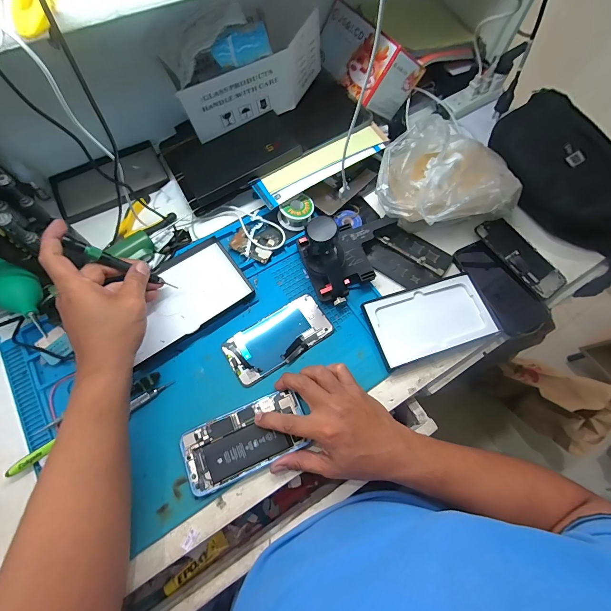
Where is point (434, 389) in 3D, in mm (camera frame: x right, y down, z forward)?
(179, 118, 430)

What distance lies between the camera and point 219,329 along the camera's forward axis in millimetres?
433

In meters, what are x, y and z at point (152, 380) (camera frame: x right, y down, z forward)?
(-0.194, 0.095, 0.391)

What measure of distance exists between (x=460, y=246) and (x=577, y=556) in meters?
0.384

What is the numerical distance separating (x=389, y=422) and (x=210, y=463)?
21.6cm

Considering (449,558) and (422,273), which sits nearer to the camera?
(449,558)

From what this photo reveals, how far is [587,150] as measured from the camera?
0.459 metres

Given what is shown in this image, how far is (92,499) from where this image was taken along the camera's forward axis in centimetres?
27.5

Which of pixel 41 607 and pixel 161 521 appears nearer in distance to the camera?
pixel 41 607

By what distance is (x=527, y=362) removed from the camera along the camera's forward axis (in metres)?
1.006

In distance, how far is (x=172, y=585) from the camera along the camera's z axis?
39.8 cm

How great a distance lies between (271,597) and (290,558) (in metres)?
0.040

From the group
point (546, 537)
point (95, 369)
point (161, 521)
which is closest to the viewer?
point (546, 537)

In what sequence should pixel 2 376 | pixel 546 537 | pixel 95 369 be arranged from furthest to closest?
pixel 2 376 > pixel 95 369 > pixel 546 537

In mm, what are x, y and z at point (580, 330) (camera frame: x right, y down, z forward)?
(1078, 96, 1211)

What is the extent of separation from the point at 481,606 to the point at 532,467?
23.1 cm

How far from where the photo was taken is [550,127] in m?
0.495

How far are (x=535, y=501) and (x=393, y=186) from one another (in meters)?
0.417

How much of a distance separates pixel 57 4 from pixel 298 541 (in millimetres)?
546

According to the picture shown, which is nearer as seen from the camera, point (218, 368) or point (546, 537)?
point (546, 537)

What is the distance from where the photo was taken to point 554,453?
1.013 m

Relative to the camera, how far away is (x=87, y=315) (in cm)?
30.7

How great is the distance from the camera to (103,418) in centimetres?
29.8
